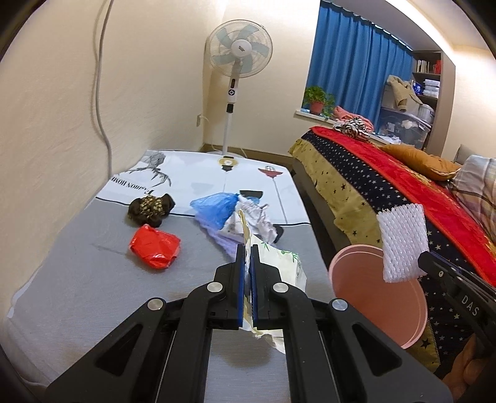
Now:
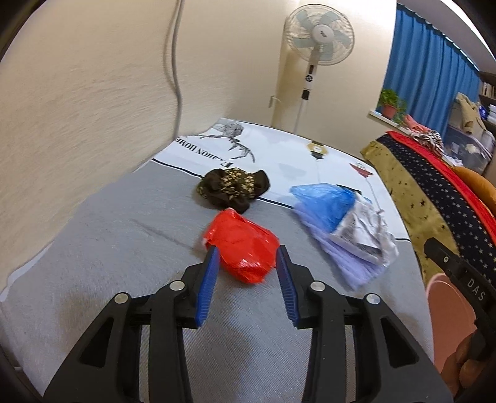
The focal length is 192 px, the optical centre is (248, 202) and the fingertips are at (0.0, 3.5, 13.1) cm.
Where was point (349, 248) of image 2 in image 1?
[235, 238]
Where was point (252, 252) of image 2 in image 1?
[158, 249]
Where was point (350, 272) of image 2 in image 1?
[234, 254]
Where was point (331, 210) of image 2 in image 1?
[221, 213]
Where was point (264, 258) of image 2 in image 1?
[166, 252]
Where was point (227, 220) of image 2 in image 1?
[142, 232]
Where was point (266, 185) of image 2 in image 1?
[171, 204]
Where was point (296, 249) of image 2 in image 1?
[197, 245]
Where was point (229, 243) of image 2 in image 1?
[143, 245]
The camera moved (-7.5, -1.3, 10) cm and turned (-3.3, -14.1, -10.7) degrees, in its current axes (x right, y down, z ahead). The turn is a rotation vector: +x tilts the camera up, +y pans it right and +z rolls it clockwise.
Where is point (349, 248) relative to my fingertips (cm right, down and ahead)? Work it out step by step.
Same point in image 1: (235, 238)
Lens distortion: too large to triangulate
Depth ≈ 19.9 cm
Right of the camera ≈ 12.0 cm
Down from the camera ≈ 5.4 cm
From the fingertips = (right, down, depth) - fingertips = (12.0, 5.4, 19.9) - (0.0, 3.5, 13.1) = (12.0, 1.9, 6.8) cm
Between the fingers? no
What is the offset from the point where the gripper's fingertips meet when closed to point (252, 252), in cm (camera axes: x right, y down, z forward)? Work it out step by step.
Same point in image 1: (158, 249)
Lens distortion: too large to triangulate
Depth ≈ 16.7 cm
Right of the camera = (x - centre x) * depth / focal length = (252 - 248) * 16.7 / 192 = 0.3 cm
Down from the camera = (y - centre y) * depth / focal length = (252 - 202) * 16.7 / 192 = 4.3 cm
From the fingertips = (right, down, depth) - fingertips = (0.3, 4.3, 16.7) - (0.0, 3.5, 13.1) = (0.3, 0.8, 3.6) cm
Between the fingers? no
